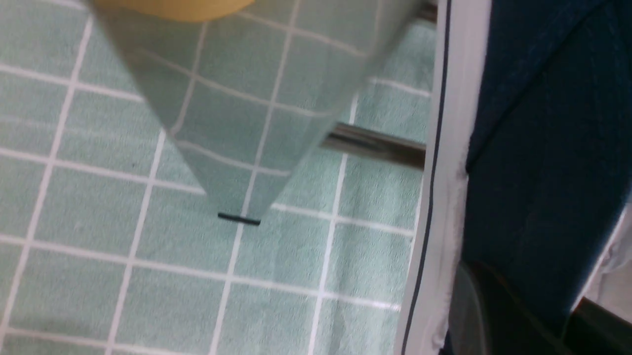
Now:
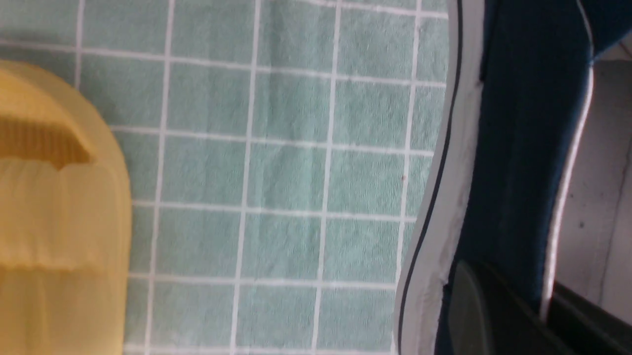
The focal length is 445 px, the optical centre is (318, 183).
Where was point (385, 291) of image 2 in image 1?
out of view
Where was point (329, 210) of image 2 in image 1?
out of view
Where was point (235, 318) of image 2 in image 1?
out of view
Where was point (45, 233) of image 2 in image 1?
out of view
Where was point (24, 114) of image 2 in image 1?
out of view
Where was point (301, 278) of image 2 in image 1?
out of view
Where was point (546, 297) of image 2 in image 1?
on the gripper
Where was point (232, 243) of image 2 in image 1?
out of view
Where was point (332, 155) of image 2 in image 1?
out of view
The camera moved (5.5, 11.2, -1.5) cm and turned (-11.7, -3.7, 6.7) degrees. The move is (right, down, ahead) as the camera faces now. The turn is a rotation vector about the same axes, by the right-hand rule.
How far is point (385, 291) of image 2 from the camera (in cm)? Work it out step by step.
Same point in image 1: out of view, so can't triangulate
Depth ≈ 27.0 cm
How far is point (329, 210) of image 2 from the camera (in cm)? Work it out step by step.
Same point in image 1: out of view, so can't triangulate
Depth ≈ 26.4 cm
